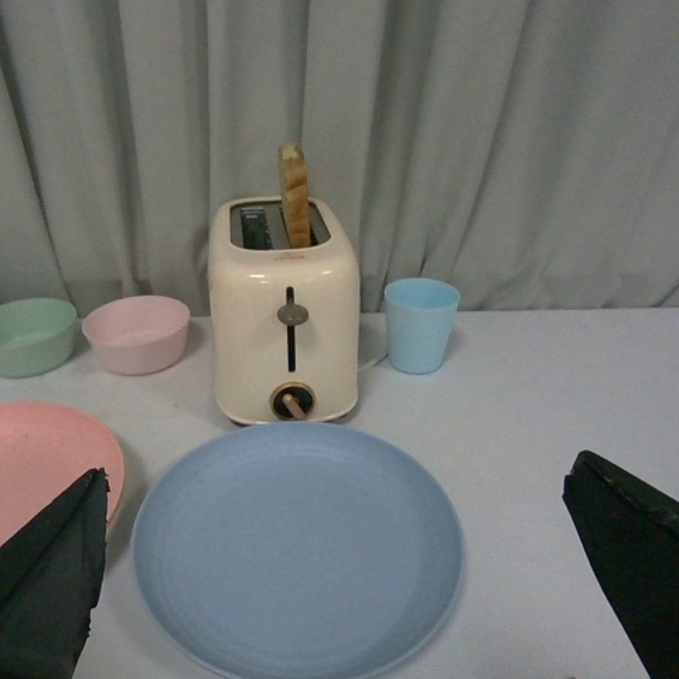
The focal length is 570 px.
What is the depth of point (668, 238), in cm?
64.1
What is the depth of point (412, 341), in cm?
56.5
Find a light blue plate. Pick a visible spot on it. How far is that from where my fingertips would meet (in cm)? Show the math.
Where the fingertips would meet: at (312, 473), depth ~ 10.0 cm
Light blue plate: at (297, 545), depth ~ 39.7 cm
Forward = object depth - fingertip depth = 39.7 - 10.0 = 29.7 cm
Right of the fingertips ~ 1.3 cm
Down from the fingertips ~ 11.8 cm
Distance = sqrt(forward**2 + right**2 + down**2) = sqrt(29.7**2 + 1.3**2 + 11.8**2) = 32.0 cm
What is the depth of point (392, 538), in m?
0.40
